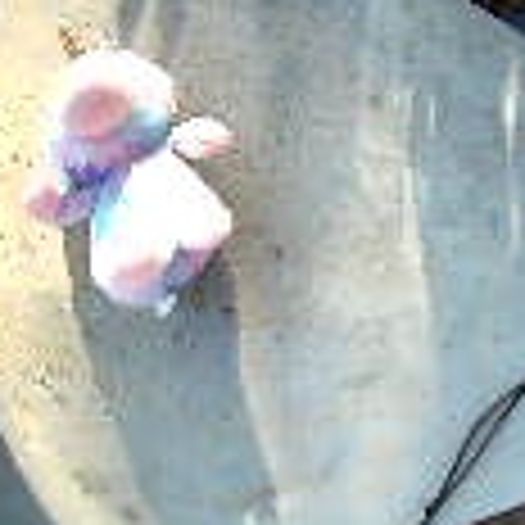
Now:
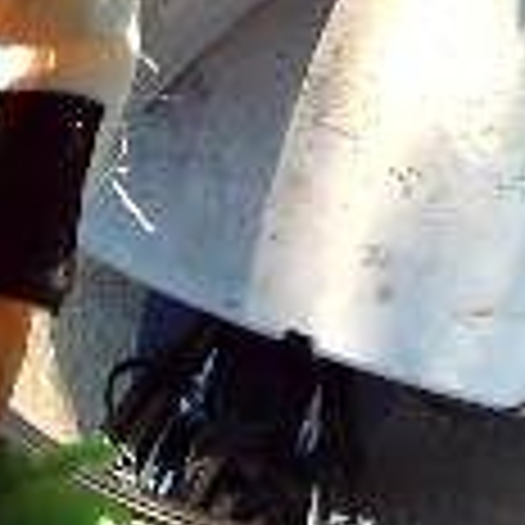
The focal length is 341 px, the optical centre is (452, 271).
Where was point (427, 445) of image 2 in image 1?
hidden
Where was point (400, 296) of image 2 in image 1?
[147, 515]
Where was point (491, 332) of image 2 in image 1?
[296, 506]
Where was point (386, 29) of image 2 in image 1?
out of view
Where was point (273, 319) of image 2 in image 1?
out of view
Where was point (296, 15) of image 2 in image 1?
out of view
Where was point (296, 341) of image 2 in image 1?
out of view
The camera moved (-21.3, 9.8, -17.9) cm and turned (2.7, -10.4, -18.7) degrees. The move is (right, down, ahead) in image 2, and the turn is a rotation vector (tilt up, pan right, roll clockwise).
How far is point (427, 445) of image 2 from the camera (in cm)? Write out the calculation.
Match in image 1: hidden, so can't triangulate
Depth ≈ 111.5 cm
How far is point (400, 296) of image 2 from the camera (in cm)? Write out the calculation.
Match in image 1: (147, 515)
Lens distortion: too large to triangulate
Depth ≈ 40.2 cm
